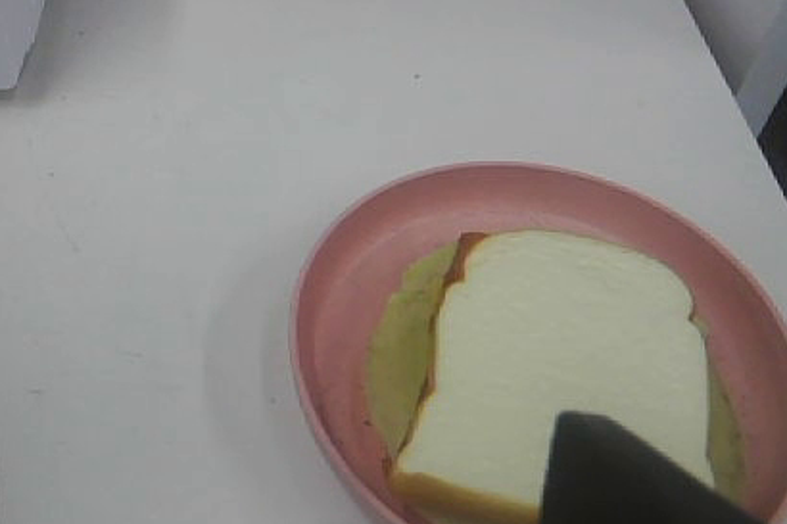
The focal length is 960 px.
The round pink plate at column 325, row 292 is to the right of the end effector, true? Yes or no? Yes.
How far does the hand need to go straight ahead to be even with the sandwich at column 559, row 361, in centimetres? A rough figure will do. 22 cm.
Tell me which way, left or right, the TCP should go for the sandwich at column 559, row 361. Right.
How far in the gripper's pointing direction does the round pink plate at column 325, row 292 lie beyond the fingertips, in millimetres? 291 mm.
